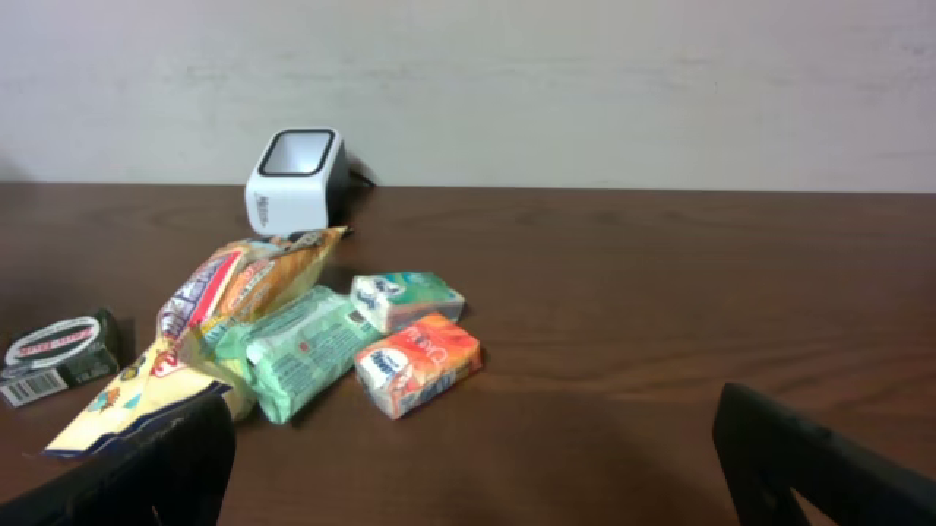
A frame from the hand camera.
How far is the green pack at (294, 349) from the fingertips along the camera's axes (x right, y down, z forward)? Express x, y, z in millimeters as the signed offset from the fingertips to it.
[-108, 22, 209]
